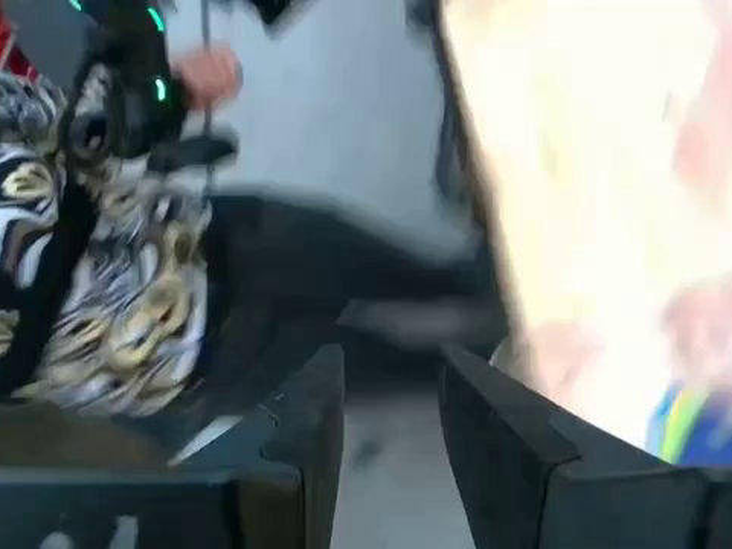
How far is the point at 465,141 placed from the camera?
47.2 centimetres

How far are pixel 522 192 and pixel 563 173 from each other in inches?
1.47

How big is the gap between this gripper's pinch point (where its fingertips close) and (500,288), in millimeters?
350

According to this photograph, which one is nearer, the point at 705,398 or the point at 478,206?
the point at 705,398

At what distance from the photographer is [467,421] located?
3.42 inches

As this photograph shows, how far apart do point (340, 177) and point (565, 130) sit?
121.2 centimetres

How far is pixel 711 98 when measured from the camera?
349 mm

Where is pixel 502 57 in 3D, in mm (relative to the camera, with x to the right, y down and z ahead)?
(127, -203, 466)

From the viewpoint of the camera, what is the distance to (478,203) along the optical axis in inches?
18.30

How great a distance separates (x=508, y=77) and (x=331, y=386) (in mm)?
449

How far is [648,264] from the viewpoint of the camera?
1.190 feet

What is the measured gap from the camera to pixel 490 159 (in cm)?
46.3

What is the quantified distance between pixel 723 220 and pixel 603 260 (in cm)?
7.9

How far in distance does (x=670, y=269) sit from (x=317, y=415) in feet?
1.181

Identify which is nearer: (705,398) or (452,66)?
(705,398)

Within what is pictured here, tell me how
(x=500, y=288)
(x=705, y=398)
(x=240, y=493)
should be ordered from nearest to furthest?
(x=240, y=493), (x=705, y=398), (x=500, y=288)

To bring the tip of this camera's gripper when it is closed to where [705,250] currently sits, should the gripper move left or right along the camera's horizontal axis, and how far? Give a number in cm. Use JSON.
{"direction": "right", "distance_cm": 22.3}

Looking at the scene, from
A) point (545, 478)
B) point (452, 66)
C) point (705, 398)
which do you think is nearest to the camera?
point (545, 478)

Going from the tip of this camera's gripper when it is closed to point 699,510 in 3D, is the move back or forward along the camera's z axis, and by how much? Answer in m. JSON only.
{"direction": "back", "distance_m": 0.071}

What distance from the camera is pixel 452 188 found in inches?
17.35

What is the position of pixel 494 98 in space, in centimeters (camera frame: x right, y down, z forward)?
(12.0, -16.5, 46.7)

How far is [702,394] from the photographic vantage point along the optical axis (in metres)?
0.332

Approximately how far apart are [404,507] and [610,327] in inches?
47.58

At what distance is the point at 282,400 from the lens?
76mm

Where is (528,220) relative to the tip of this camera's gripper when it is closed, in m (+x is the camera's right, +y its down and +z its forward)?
(0.133, -0.066, 0.321)

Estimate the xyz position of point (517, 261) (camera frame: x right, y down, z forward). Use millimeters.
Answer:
(131, -11, 432)

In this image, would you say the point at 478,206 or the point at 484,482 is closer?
the point at 484,482
